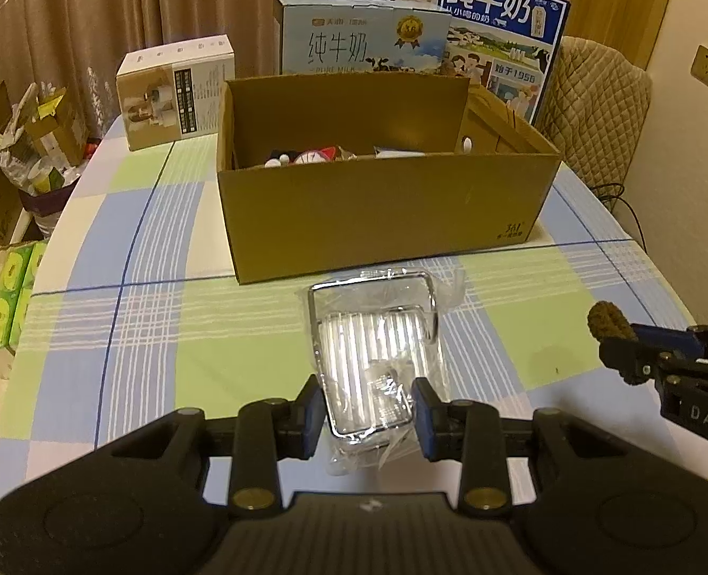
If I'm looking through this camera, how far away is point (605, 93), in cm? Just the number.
71.7
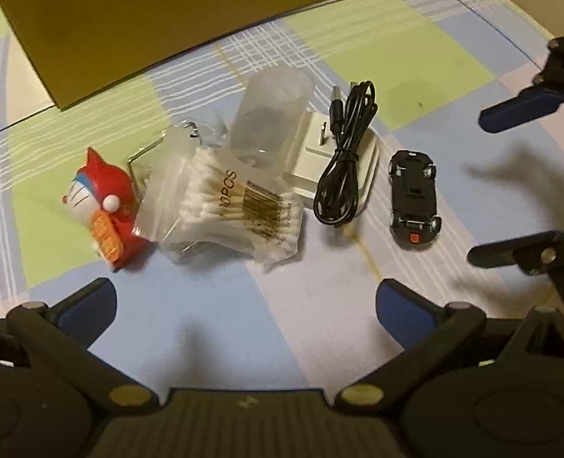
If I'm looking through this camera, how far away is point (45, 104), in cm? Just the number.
30.4
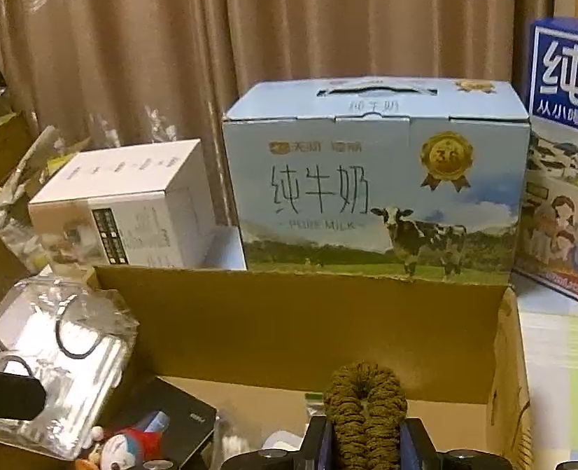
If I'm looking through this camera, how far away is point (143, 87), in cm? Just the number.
154.1
